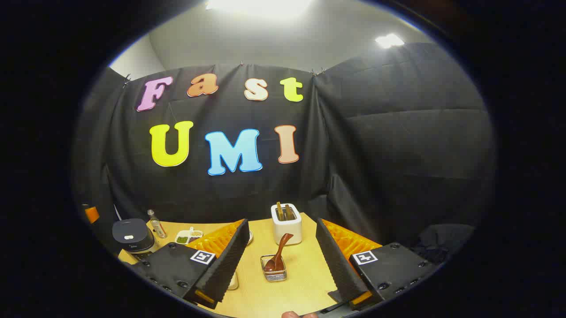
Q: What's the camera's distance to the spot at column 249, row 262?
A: 44.3 centimetres.
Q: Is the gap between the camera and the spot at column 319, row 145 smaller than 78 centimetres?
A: No.
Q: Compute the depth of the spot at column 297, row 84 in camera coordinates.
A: 119.2 centimetres.
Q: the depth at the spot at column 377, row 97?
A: 69.9 centimetres.
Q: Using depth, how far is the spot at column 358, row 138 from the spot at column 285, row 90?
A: 78.3 centimetres.
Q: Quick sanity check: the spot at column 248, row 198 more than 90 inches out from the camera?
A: No.
